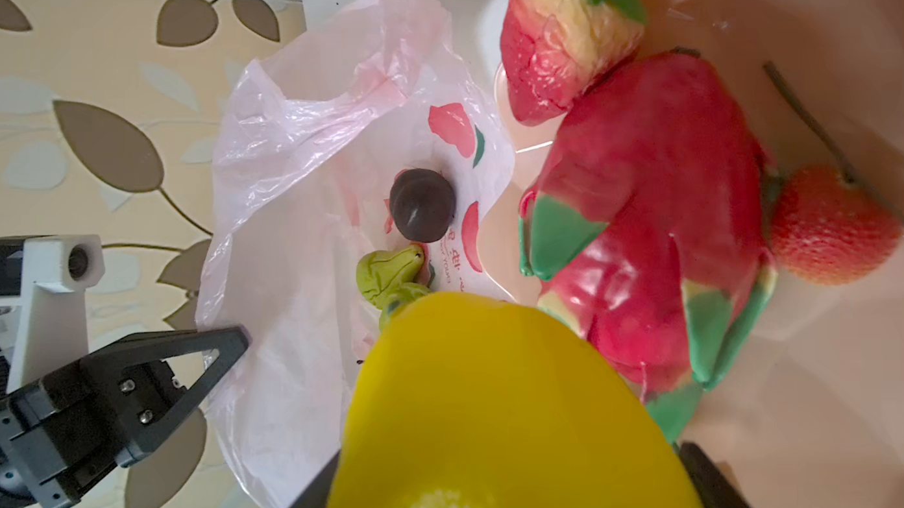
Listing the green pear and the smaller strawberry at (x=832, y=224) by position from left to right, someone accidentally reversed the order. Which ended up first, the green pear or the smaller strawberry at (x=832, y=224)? the smaller strawberry
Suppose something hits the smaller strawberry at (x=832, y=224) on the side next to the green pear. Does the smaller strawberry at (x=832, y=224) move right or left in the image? right
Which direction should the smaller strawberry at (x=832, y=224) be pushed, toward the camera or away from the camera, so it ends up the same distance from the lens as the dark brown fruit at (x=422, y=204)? away from the camera
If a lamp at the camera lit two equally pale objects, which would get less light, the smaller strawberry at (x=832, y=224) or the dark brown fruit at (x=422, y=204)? the dark brown fruit
